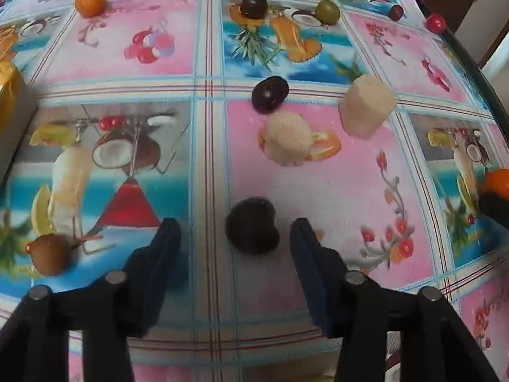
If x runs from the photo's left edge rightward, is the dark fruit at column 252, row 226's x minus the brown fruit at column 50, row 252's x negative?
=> no
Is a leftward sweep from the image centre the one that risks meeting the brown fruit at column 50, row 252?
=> yes
